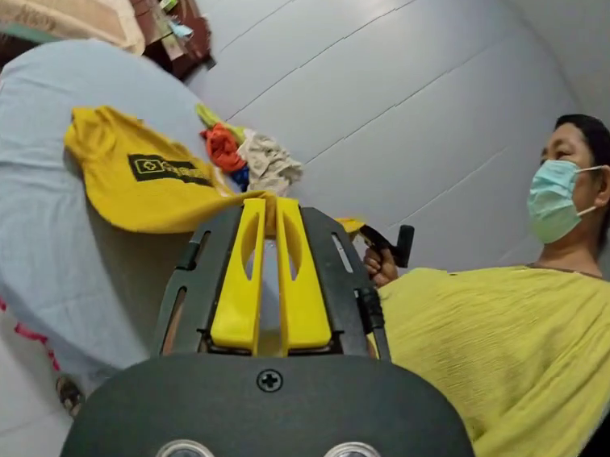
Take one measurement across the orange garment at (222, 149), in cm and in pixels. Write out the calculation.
Physical span ≈ 22.2 cm
Edges: (213, 126), (232, 172)
Span in the image = sqrt((232 - 213)^2 + (172 - 126)^2) = 50 px
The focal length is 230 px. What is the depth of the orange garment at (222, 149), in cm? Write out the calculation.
Distance from the camera = focal length * physical span / span in the image = 230 * 22.2 / 50 = 102.1 cm
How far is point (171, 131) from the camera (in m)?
0.797
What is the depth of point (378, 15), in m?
1.077
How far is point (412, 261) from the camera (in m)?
1.142
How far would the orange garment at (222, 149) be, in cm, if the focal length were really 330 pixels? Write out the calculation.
Distance from the camera = focal length * physical span / span in the image = 330 * 22.2 / 50 = 146.5 cm
